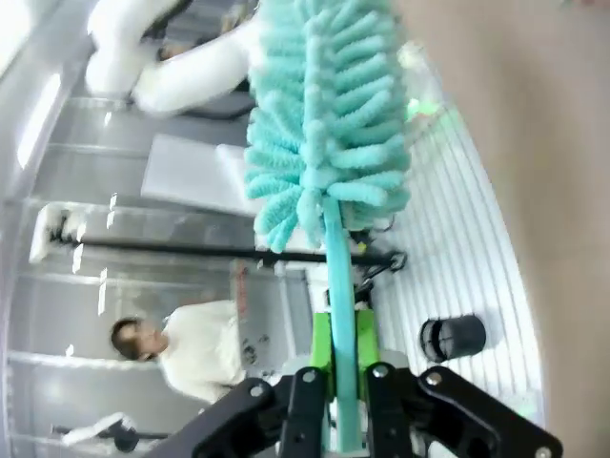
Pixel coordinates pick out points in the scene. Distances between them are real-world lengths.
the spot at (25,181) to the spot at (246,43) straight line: 104.0 inches
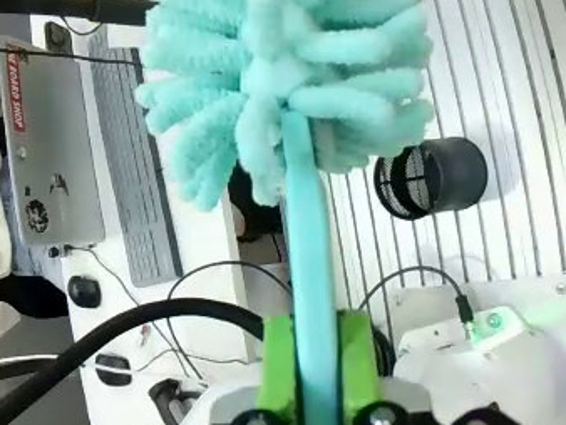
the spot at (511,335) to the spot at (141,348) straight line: 22.5 inches
